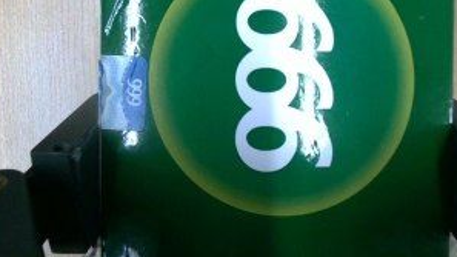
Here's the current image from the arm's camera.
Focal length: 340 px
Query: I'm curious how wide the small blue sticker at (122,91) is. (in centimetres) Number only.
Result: 1.0
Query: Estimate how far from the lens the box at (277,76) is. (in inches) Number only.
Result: 2.9
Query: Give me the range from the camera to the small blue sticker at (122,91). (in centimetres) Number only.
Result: 7.4
